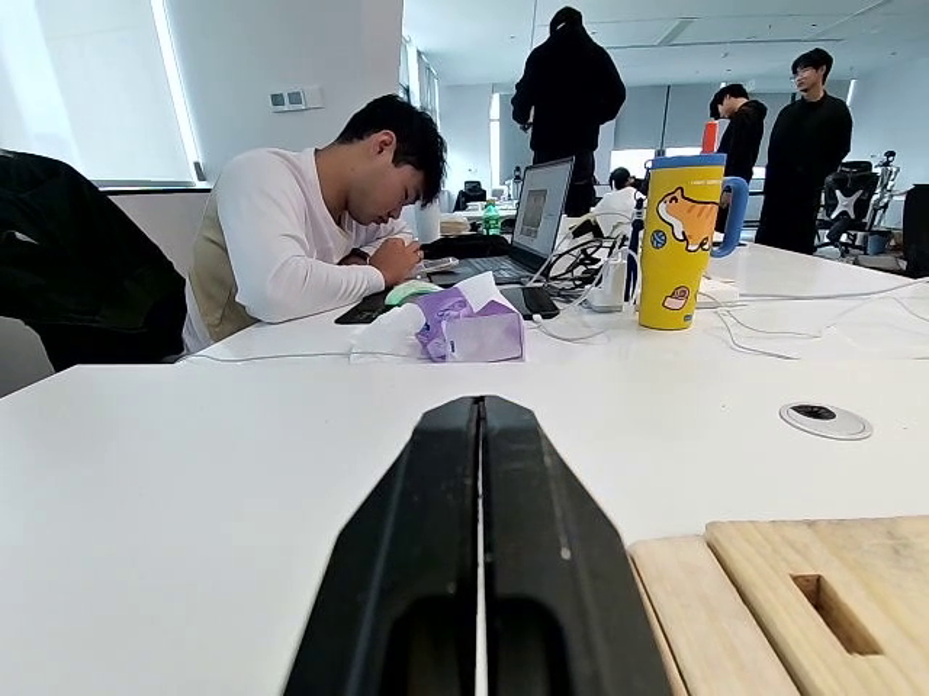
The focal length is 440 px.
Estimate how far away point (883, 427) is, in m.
0.33
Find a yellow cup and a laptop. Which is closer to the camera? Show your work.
Yellow cup: pixel (685, 189), depth ~ 52.5 cm
Laptop: pixel (546, 180), depth ~ 101.3 cm
Compare the depths: 52.5 < 101.3
Closer to the camera: yellow cup
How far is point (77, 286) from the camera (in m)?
0.97
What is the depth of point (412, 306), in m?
0.55
